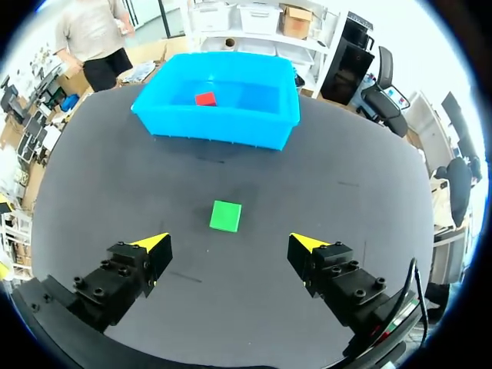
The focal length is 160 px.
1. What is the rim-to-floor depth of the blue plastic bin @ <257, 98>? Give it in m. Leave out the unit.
0.067
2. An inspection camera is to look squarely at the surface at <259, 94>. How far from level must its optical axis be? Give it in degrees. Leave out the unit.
88
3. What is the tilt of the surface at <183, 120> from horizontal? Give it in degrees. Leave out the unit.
89
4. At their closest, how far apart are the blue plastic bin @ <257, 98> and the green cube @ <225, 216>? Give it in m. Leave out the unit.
0.087
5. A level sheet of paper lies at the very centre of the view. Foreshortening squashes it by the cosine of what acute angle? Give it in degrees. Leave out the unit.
20
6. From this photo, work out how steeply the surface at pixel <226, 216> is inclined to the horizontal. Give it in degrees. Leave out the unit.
1
